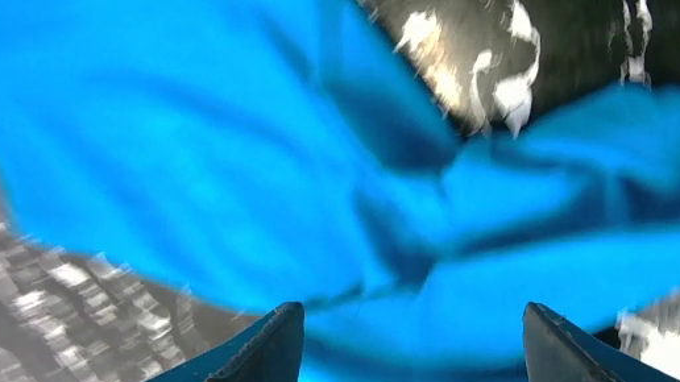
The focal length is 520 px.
If you want to line up with the bunched cloth seen at (256, 150), is it a left or a right move?
Answer: left
Moving forward 7 centimeters along where it's aimed, does the hand stay short of the bunched cloth seen at (256, 150)?
Answer: yes
